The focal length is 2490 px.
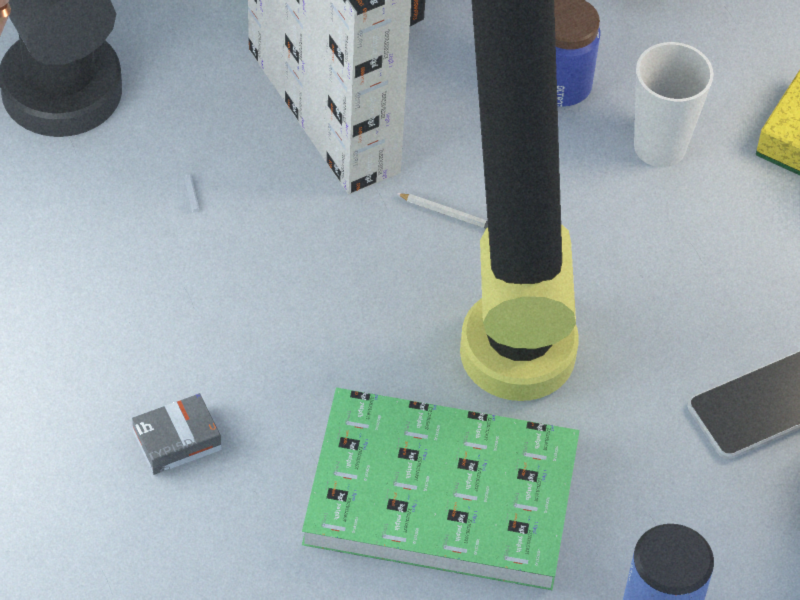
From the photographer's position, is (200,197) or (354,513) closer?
(354,513)

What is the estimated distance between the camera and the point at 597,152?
2429 millimetres

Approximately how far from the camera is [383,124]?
232.6cm

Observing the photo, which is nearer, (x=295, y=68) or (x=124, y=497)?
(x=124, y=497)

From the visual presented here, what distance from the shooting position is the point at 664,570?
202.7cm

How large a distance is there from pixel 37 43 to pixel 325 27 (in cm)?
27.0

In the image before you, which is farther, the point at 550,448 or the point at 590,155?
the point at 590,155

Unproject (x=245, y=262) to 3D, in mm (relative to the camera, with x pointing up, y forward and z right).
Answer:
(35, 2338, -145)

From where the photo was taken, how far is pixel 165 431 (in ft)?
7.208

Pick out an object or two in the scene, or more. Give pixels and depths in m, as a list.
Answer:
- pencil [445,210]: 2.372 m
- box [176,433]: 2.196 m

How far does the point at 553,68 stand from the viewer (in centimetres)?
193.8

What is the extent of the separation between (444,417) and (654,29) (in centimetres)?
53.2

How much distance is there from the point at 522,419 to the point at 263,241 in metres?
0.308

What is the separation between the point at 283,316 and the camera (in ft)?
7.560

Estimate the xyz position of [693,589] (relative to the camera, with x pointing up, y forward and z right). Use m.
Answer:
(-0.235, 2.021, 0.238)

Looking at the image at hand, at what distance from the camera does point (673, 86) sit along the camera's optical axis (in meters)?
2.403

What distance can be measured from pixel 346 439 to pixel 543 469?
0.576ft

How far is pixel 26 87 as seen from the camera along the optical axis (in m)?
2.404
